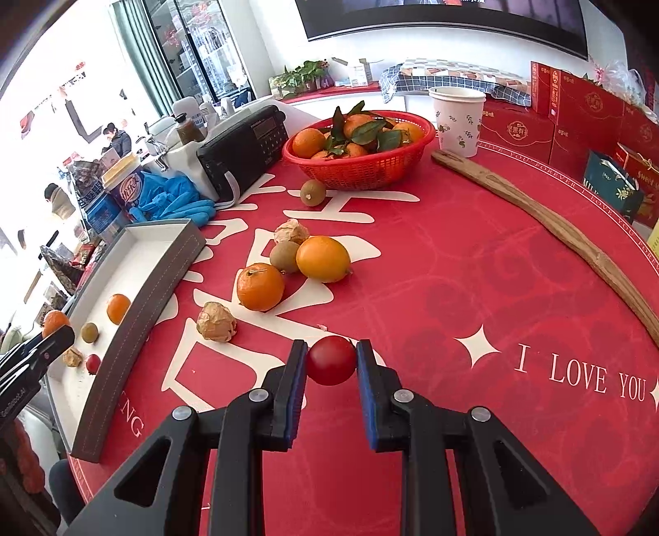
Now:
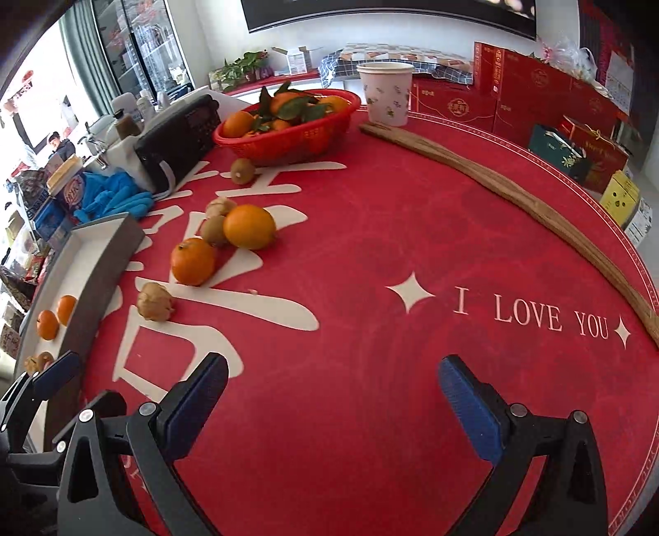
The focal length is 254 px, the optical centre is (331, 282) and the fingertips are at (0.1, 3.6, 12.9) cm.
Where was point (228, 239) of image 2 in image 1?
[299, 269]
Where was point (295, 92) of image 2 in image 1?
[369, 115]
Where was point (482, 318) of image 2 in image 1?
[539, 377]
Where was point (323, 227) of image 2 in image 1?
[396, 265]
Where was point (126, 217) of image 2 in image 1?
[187, 224]
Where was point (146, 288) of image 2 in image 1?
[208, 308]
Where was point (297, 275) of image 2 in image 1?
[368, 315]
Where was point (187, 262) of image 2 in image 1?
[255, 289]
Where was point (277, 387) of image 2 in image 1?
[337, 427]
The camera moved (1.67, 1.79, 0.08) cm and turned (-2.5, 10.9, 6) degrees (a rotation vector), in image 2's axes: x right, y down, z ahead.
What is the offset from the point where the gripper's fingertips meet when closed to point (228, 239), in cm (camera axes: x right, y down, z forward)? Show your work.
In image 1: (299, 269)
Lens distortion: too large to triangulate
Estimated depth ≈ 16.8 cm
Right of the camera ≈ -7.3 cm
Down from the camera ≈ -3.0 cm
From the fingertips = (right, down, depth) - fingertips = (-7.3, -3.0, 16.8) - (0.1, 3.6, 12.9) = (-7.4, -6.6, 3.9) cm
Between the fingers? no
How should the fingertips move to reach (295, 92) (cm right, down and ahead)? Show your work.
In image 1: (369, 115)
Lens distortion: too large to triangulate
Estimated depth ≈ 20.4 cm
Right of the camera ≈ -3.7 cm
Down from the camera ≈ -19.2 cm
From the fingertips = (right, down, depth) - fingertips = (-3.7, -19.2, 20.4) - (0.1, 3.6, 12.9) = (-3.8, -22.8, 7.5) cm
Between the fingers? no
